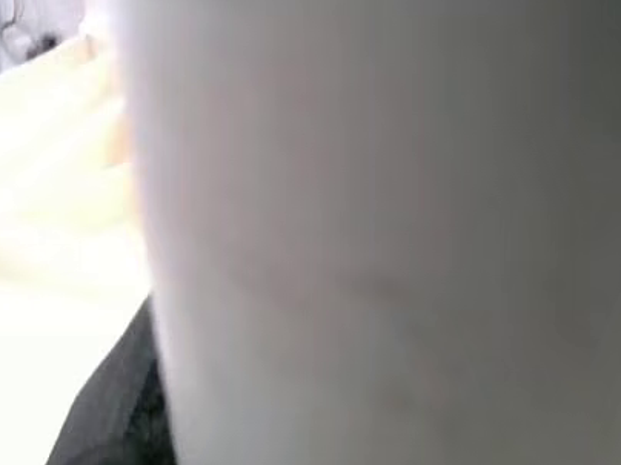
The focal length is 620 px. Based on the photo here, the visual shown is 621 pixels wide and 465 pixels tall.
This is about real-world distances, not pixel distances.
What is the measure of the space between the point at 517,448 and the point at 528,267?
0.02 m

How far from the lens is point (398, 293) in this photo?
53 mm

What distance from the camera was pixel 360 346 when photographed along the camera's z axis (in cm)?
5.5

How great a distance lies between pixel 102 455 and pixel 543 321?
0.147 ft

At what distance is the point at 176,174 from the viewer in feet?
0.20

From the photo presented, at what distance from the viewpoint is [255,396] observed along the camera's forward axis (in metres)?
0.06

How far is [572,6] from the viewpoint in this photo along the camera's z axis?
4.2cm

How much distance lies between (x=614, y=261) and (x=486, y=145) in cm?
1.6

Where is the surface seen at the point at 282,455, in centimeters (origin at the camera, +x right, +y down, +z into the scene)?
(-0.3, 2.2, 6.2)

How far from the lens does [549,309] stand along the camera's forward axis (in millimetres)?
52

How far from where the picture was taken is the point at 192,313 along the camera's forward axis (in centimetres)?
6.3

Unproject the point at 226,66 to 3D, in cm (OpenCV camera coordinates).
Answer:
(-0.7, -1.4, 5.2)

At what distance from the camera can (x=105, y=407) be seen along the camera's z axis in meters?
0.07

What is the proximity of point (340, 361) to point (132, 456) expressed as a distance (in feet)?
0.08

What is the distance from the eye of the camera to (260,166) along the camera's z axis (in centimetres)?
5.3

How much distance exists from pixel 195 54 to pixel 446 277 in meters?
0.03

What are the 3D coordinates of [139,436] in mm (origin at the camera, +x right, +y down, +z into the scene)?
(-18, 21, 66)
